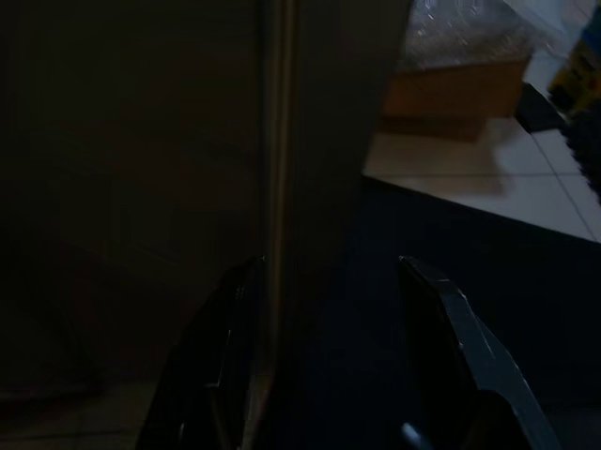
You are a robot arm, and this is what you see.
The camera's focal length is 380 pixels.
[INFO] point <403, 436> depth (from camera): 64.4 cm
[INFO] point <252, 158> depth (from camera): 18.9 cm
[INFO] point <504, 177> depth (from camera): 98.5 cm
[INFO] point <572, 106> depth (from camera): 112.1 cm
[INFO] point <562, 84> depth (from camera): 115.2 cm
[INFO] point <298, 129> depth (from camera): 17.6 cm
